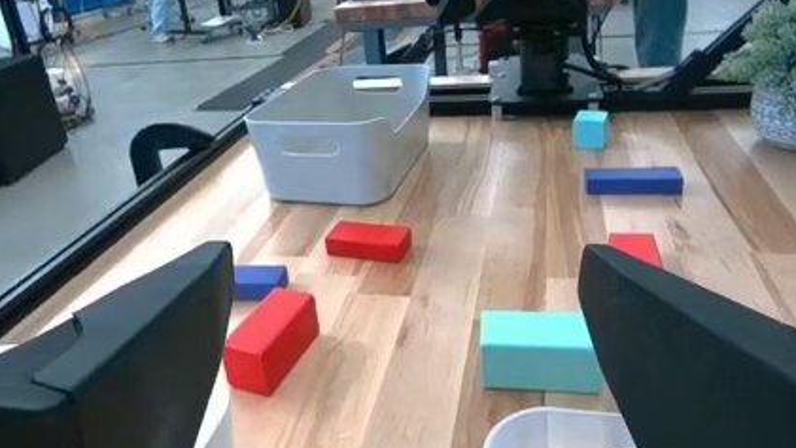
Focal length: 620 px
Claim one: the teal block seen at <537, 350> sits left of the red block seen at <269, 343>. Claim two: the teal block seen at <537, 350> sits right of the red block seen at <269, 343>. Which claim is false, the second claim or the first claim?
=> the first claim
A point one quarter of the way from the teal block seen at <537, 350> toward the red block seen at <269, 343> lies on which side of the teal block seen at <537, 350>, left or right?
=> left
